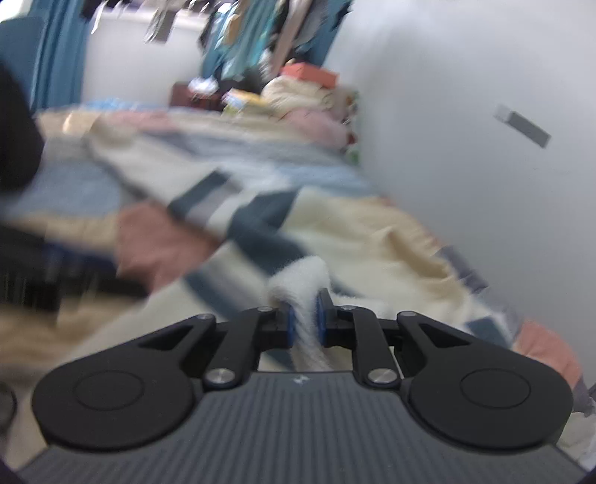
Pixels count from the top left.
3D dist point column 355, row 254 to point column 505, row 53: 174 cm.
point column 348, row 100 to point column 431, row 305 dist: 190 cm.
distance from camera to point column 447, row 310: 42 cm.
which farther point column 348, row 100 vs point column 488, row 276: Point column 348, row 100.
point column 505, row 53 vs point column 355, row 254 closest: Point column 355, row 254.
